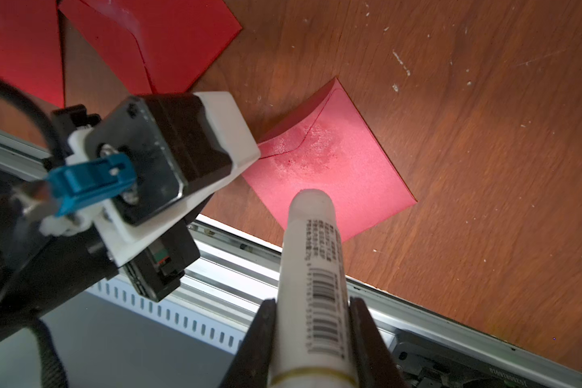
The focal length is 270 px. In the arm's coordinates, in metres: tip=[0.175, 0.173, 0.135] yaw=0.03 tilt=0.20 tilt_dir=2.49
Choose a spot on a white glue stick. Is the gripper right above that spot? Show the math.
White glue stick: pixel (314, 380)
Going straight down, the gripper lands at: (342, 174)
Gap right in the picture ≈ 0.003 m
Gap up in the picture ≈ 0.012 m (measured in the arm's xy plane; from this camera angle, the point appears below the landing spot)
Picture right, in the arm's axes = (cos(yaw), sin(yaw)) = (cos(0.03), sin(0.03)) = (1.000, 0.030)
Picture up, in the arm's axes = (-sin(yaw), cos(yaw)) = (-0.030, 1.000)
Move = gap right × picture right + gap up × picture up = 0.003 × (1.000, 0.030) + 0.012 × (-0.030, 1.000) = (0.003, 0.012) m
Goal = tip + move = (0.175, 0.173) + (0.003, 0.012) = (0.178, 0.185) m
Distance to move = √(0.003² + 0.012²) = 0.012 m
Lined up (within 0.02 m)? 0.012 < 0.02, so yes
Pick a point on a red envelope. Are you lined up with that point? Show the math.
Red envelope: pixel (322, 151)
Going straight down, the gripper lands at: (342, 174)
Gap right in the picture ≈ -0.017 m
Gap up in the picture ≈ 0.017 m
Picture right, in the arm's axes = (cos(yaw), sin(yaw)) = (cos(0.03), sin(0.03)) = (1.000, 0.030)
Picture up, in the arm's axes = (-sin(yaw), cos(yaw)) = (-0.030, 1.000)
Move = gap right × picture right + gap up × picture up = -0.017 × (1.000, 0.030) + 0.017 × (-0.030, 1.000) = (-0.018, 0.016) m
Goal = tip + move = (0.175, 0.173) + (-0.018, 0.016) = (0.157, 0.189) m
Distance to move = √((-0.018)² + 0.016²) = 0.024 m
Lined up (within 0.02 m)? 0.024 ≥ 0.02, so no
